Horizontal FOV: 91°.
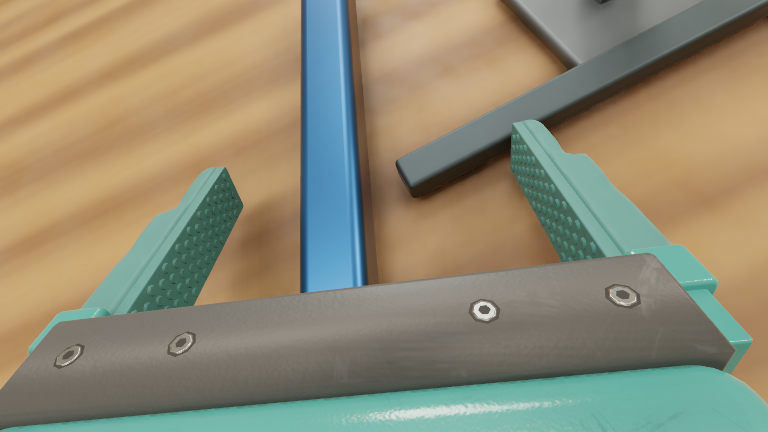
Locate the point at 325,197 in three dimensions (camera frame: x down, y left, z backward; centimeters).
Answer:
(-0.7, 2.1, -13.6)

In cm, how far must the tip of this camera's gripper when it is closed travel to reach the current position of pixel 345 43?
5.8

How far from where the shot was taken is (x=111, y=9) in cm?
25.8

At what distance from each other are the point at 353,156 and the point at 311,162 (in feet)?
0.053

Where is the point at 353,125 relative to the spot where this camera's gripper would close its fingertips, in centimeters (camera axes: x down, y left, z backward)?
(-1.6, 0.6, 0.3)

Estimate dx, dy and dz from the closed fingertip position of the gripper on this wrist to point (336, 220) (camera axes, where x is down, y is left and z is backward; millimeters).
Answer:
(21, 10, 20)

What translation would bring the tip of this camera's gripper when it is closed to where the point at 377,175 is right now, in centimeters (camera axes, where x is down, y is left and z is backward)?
(0.2, -0.3, -1.4)

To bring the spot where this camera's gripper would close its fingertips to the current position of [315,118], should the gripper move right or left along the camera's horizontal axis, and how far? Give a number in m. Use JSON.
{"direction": "left", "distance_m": 0.021}

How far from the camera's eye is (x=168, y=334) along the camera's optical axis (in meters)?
0.066

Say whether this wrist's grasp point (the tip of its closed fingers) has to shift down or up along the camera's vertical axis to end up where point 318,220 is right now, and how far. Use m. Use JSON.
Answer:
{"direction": "down", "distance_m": 0.021}

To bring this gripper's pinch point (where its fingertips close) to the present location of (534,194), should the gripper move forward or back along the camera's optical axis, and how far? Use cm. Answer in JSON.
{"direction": "back", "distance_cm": 2.8}

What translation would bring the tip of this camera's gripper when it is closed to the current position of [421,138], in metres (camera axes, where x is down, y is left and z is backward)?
(-0.015, -0.023, -0.017)

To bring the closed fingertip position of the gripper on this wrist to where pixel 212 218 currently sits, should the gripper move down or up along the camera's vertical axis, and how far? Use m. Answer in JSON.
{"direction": "down", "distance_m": 0.020}

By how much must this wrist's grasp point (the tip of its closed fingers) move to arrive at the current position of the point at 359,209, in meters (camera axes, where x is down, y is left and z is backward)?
(0.017, 0.002, 0.017)

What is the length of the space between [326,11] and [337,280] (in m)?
0.126

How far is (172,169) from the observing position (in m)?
0.191

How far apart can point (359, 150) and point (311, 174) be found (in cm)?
2.1

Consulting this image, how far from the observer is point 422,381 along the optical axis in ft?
0.171

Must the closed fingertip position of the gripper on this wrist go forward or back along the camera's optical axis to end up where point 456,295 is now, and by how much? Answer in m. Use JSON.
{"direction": "back", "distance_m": 0.089}

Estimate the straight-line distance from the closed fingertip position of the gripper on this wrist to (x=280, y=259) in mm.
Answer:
54
